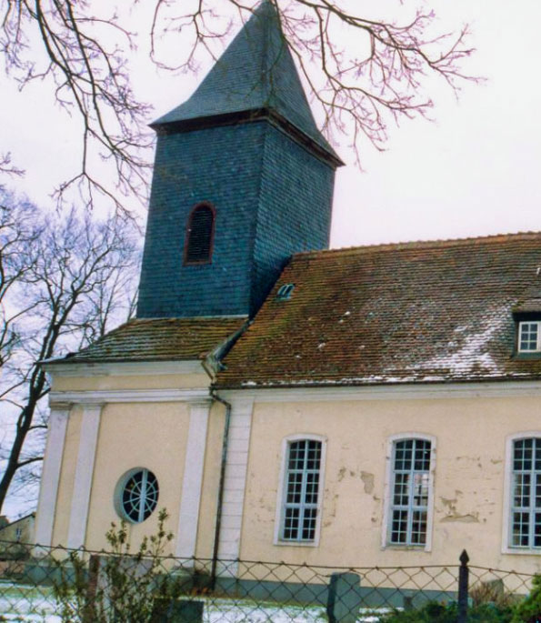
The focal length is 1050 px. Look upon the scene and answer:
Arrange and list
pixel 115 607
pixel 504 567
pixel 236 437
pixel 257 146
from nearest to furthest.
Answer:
pixel 115 607 → pixel 504 567 → pixel 236 437 → pixel 257 146

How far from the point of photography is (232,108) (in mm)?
26516

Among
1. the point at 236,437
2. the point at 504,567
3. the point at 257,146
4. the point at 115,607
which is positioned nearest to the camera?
the point at 115,607

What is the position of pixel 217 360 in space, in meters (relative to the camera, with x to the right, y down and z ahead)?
(-1.17, 1.09, 23.20)

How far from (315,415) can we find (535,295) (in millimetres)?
5136

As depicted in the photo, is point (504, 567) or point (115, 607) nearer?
point (115, 607)

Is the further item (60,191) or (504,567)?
(504,567)

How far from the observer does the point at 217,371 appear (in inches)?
907

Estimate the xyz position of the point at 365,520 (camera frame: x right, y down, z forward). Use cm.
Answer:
(186, 407, 2039)

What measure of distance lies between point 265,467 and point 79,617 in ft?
45.6

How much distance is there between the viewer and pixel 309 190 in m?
28.1

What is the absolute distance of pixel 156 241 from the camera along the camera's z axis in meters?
27.3

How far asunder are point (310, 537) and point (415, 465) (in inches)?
105

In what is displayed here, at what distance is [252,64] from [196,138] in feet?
8.08

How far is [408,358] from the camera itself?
69.5 feet

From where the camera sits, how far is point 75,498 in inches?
931

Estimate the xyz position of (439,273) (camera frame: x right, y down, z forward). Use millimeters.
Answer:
(3873, -875, 24000)

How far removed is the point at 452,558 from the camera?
19.4m

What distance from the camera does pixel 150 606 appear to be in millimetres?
8055

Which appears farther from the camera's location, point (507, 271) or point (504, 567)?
point (507, 271)

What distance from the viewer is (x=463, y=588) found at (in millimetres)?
7059

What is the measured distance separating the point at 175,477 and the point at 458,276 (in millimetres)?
7746

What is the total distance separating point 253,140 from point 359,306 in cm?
555
